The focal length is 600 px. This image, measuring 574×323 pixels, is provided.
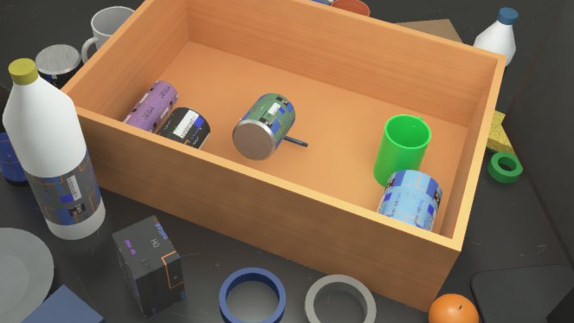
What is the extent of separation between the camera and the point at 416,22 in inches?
49.53

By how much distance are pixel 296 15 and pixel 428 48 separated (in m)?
0.24

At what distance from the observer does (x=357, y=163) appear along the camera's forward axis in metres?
1.03

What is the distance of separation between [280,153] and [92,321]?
1.353 feet

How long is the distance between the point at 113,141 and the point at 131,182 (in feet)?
0.30

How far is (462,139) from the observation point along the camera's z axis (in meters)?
1.08

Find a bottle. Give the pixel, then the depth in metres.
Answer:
(53,153), 0.756 metres

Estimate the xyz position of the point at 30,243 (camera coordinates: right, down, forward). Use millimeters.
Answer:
(-380, 122, 881)

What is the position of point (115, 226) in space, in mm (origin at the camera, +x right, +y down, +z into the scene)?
(-267, 101, 926)

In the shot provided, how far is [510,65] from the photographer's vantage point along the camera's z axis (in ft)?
4.03

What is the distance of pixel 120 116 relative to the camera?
1.04 metres

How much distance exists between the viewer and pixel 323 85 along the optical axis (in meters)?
1.15

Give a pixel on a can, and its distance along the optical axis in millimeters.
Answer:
(264, 126), 922 millimeters

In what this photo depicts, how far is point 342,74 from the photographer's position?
1122 millimetres

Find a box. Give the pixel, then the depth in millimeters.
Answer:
(150, 266), 759 millimeters

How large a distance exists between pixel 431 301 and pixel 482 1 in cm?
80.4

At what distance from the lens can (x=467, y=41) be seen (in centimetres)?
126.8
